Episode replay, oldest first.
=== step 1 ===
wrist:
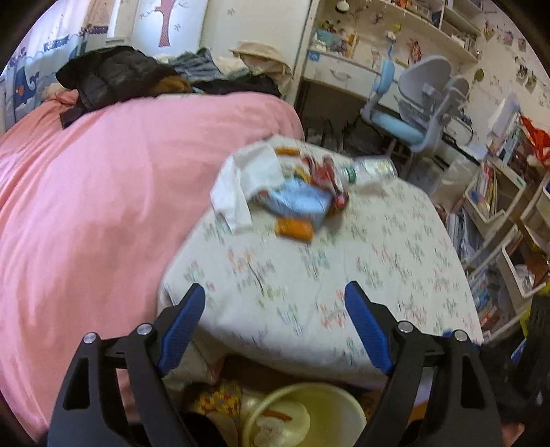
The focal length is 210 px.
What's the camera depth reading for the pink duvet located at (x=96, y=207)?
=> Around 0.184m.
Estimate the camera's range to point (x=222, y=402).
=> Close to 0.352m.
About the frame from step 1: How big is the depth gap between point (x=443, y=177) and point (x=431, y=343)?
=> by 0.723m
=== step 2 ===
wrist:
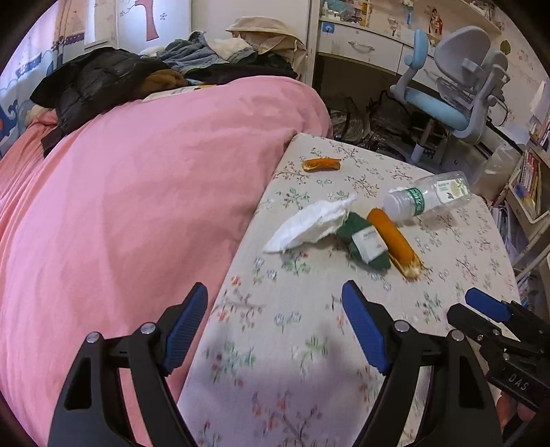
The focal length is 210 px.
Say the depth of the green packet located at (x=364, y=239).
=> About 0.198m.
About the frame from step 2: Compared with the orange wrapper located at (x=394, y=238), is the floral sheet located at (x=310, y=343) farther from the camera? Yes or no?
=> No.
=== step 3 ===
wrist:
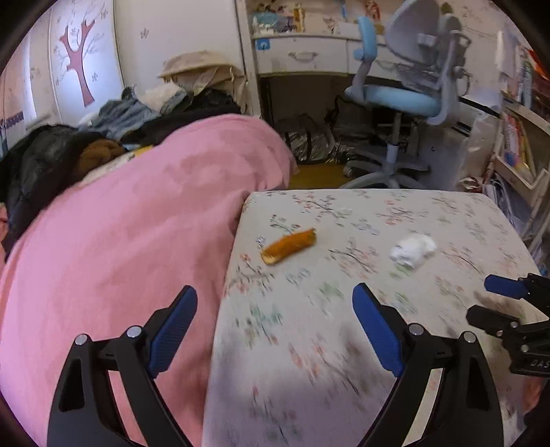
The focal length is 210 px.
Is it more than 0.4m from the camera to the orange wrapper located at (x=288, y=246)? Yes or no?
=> No.
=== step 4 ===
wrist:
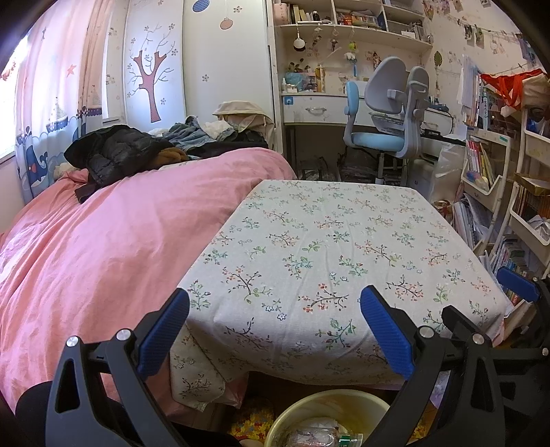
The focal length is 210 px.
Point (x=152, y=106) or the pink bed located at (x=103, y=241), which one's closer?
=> The pink bed located at (x=103, y=241) is nearer the lens.
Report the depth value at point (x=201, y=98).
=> Close to 1.165m.
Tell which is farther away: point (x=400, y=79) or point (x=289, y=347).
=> I'd go with point (x=400, y=79).
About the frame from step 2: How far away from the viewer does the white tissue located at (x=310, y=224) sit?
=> The camera is 0.208m from the white tissue located at (x=310, y=224).
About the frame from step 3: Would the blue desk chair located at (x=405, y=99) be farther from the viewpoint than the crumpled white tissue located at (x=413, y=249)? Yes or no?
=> Yes.
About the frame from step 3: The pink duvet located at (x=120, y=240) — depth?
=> About 0.182m from the camera.
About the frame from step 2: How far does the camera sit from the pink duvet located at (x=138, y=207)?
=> About 0.180m from the camera.
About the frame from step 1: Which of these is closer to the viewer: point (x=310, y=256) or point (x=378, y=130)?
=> It looks like point (x=310, y=256) is nearer.
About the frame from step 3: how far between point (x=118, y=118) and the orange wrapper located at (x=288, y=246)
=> Around 0.791m.
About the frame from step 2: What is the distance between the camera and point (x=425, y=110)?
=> About 0.554m.
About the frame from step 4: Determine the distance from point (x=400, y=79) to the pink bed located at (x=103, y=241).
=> Around 1.172m, point to point.
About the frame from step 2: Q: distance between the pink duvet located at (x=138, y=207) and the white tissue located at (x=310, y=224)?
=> Just about 0.176m.
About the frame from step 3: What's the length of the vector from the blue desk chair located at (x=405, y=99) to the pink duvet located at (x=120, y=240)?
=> Somewhere around 0.805m.
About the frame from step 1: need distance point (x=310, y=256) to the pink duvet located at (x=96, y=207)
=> I'd say 0.276m.
